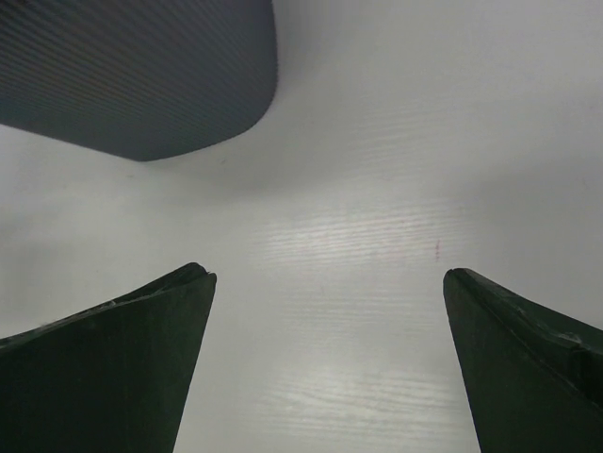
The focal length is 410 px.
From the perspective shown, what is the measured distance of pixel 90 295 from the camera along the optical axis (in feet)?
1.365

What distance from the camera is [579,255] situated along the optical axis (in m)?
0.255

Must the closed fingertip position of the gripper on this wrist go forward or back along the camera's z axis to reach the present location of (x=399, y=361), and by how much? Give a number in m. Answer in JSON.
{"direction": "forward", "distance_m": 0.143}

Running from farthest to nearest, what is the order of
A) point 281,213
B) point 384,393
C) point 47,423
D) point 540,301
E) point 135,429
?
point 281,213 > point 384,393 > point 540,301 > point 135,429 > point 47,423

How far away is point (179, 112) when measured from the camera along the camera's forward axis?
0.315 meters

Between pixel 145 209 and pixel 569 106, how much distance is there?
1.212ft

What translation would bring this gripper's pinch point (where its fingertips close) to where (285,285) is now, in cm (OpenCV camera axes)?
(-2.2, 3.0, 18.6)

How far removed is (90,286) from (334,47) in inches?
12.82

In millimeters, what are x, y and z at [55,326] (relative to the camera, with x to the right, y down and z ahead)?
(-51, 21, 88)

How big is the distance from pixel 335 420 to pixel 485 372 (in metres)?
0.226

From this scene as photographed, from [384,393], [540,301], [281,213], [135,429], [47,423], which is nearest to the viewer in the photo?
[47,423]

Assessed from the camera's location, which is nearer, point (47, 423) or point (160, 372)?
point (47, 423)

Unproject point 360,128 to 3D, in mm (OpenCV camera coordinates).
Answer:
(48, -79, 328)

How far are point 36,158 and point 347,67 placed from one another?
1.200 ft

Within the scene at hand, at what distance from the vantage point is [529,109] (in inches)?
10.98

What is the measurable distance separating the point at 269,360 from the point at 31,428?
0.907 feet

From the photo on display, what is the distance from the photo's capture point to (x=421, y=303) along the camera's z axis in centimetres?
29.1

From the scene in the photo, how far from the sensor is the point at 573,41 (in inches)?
10.72

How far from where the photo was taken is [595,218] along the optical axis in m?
0.254

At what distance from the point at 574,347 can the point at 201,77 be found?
27.9 centimetres

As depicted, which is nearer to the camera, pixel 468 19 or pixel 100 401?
pixel 100 401

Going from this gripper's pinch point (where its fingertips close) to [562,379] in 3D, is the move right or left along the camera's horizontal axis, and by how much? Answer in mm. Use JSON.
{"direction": "right", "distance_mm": 38}

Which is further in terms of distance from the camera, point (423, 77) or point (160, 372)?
point (423, 77)

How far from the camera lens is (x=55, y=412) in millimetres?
71

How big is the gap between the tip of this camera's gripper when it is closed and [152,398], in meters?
0.069

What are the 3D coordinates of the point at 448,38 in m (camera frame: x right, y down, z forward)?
(0.116, -0.147, 0.308)

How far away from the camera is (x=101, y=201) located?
0.428m
